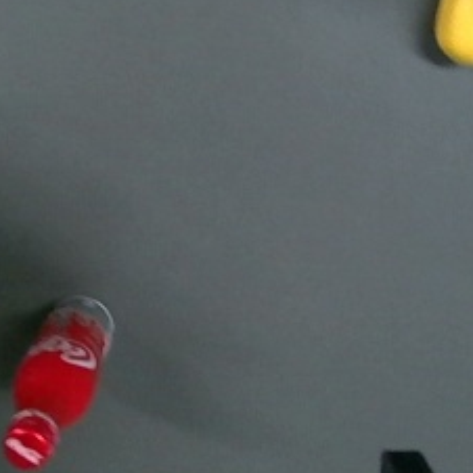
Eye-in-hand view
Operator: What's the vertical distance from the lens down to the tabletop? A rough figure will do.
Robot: 601mm
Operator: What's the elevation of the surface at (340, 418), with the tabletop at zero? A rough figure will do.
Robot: 0mm
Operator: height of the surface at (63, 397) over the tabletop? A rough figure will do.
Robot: 137mm
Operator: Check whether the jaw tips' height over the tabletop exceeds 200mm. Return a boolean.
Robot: true
